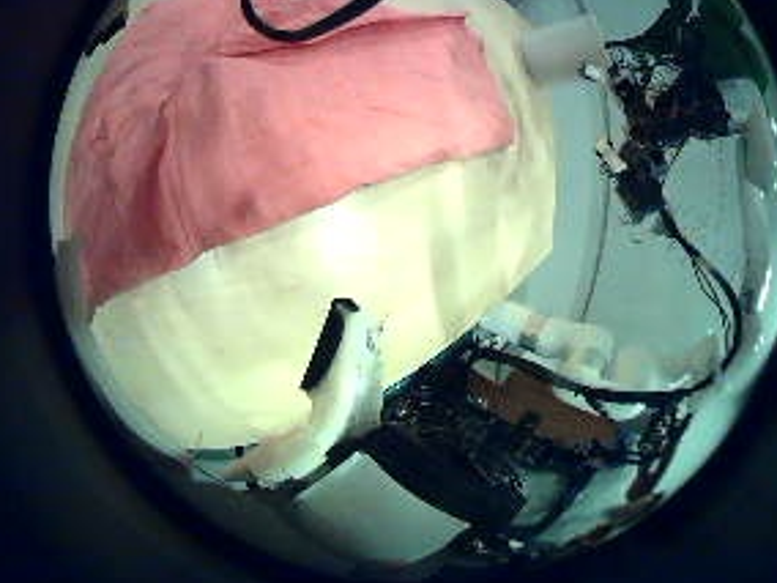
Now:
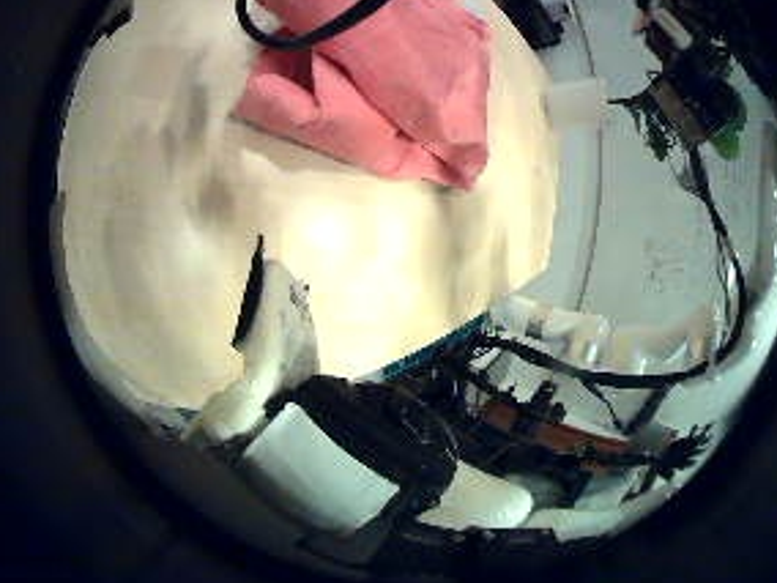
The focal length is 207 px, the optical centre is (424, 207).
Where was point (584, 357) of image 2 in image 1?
[586, 372]
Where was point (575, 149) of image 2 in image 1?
[575, 100]
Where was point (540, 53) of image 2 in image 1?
[512, 0]
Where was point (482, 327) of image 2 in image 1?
[474, 337]
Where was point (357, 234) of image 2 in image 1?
[255, 329]
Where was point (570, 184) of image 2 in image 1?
[574, 142]
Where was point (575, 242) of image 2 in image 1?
[586, 207]
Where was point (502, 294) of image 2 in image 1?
[488, 306]
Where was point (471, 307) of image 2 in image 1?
[444, 337]
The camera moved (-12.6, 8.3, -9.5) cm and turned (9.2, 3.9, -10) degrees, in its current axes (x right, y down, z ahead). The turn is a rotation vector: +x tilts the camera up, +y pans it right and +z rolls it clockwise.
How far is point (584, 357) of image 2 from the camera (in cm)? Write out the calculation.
Match in image 1: (586, 372)
Lens distortion: too large to triangulate
Depth ≈ 30.9 cm
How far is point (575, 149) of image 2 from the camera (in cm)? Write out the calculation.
Match in image 1: (575, 100)
Lens distortion: too large to triangulate
Depth ≈ 99.7 cm
